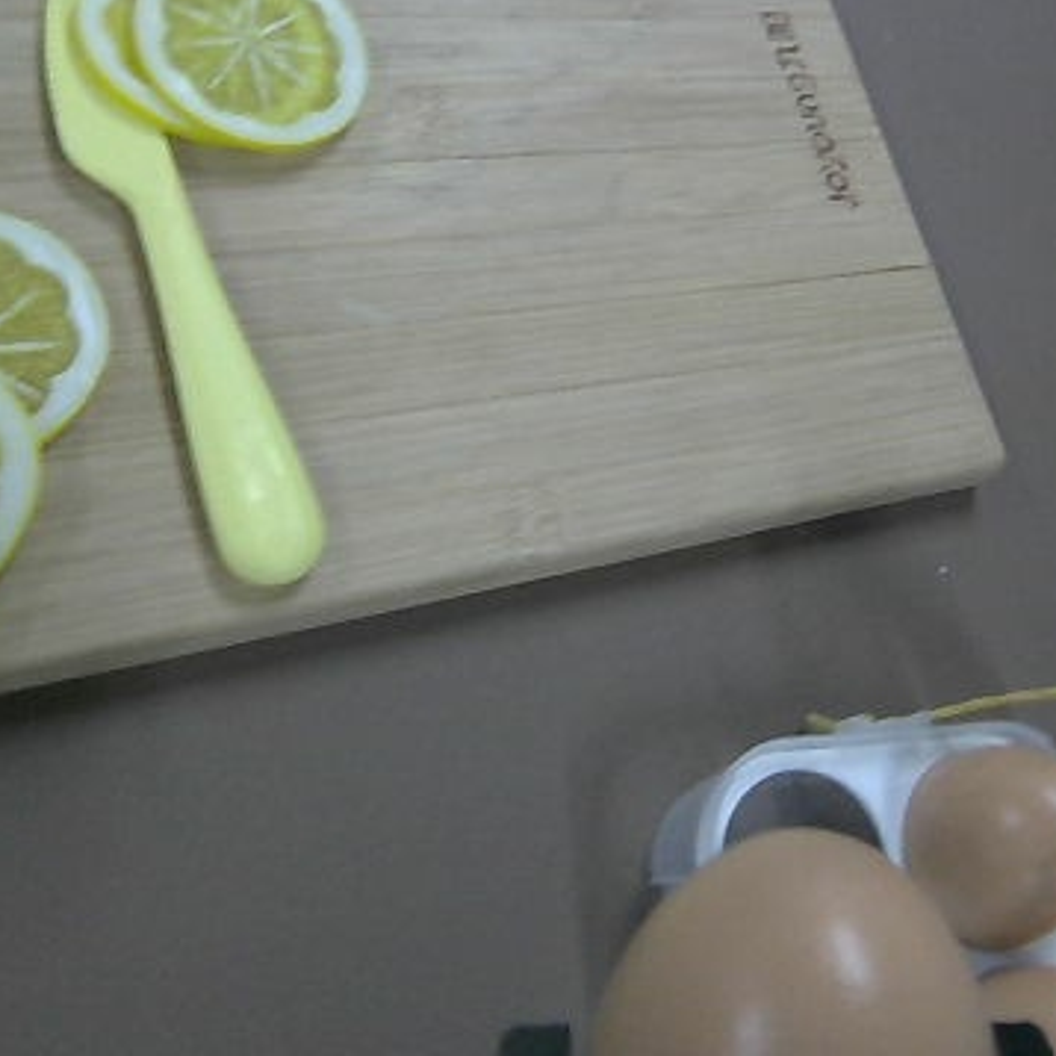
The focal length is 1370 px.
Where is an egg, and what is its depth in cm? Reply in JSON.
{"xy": [797, 945], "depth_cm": 15.1}
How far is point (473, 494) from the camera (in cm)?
32.1
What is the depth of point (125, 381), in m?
0.300
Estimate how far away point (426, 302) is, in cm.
33.8
